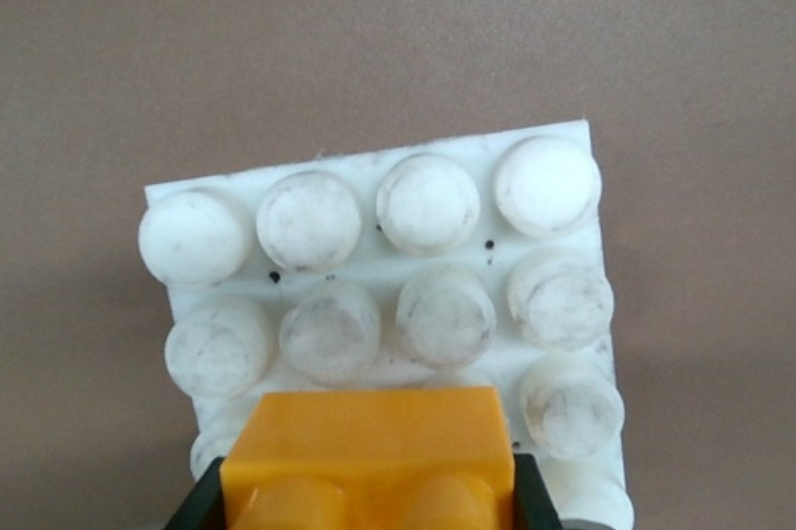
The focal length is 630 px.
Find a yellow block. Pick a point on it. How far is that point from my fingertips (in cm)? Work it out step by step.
Where the fingertips would meet: at (375, 481), depth ≈ 16.4 cm
Yellow block: at (357, 488), depth ≈ 12.9 cm
Forward = object depth - fingertip depth = 12.9 - 16.4 = -3.5 cm
Right of the fingertips ≈ -0.2 cm
Down from the fingertips ≈ -1.2 cm
Straight-line distance = √(forward² + right² + down²) = √((-3.5)² + (-0.2)² + (-1.2)²) = 3.7 cm
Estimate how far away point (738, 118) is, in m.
0.18
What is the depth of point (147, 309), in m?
0.19
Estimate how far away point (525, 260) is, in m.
0.18
